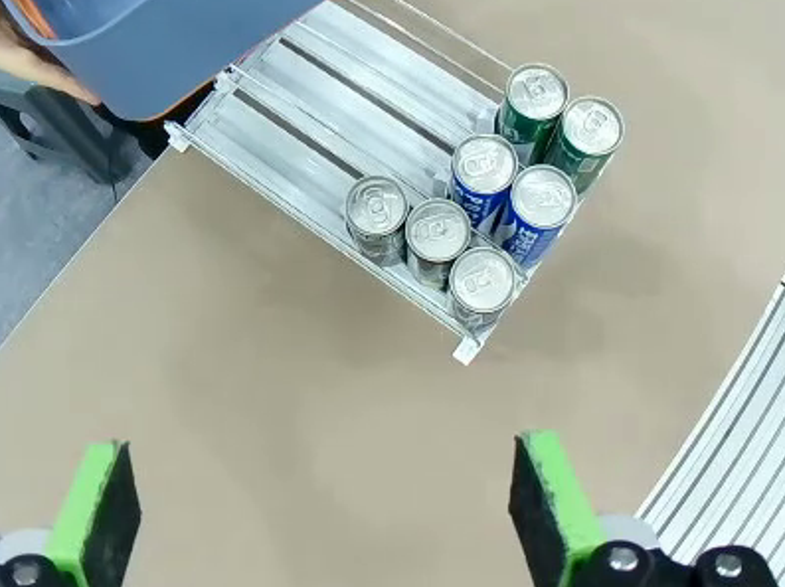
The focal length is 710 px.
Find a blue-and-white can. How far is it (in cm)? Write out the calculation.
Pixel: (540, 204)
Edges: (508, 197), (559, 231)
Span in pixels = √((559 - 508)² + (231 - 197)²) = 61 px
Actual span ≈ 4.8 cm
Depth = focal length · actual span / span in pixels = 710 · 4.8 / 61 = 55.9 cm
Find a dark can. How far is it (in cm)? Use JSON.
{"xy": [592, 129], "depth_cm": 54.3}
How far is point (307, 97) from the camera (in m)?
0.729
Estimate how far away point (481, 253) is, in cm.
54.1
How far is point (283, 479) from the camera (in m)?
0.634
